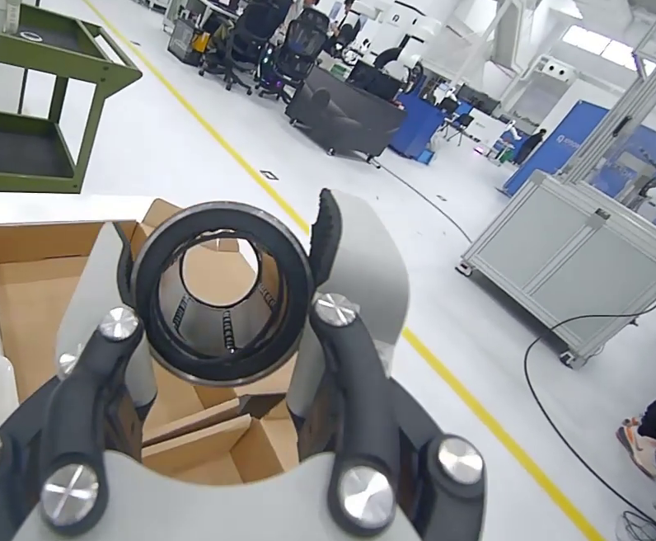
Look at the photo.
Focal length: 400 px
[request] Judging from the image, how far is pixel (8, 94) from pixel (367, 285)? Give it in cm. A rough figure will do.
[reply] roughly 208 cm
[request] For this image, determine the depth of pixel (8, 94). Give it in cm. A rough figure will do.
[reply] About 142 cm.
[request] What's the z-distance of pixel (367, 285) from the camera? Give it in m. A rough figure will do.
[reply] 0.10 m.
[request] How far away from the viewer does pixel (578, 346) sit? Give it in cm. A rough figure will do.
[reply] About 274 cm.
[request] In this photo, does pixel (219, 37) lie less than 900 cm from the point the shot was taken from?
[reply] Yes.
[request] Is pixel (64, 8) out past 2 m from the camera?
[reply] Yes.
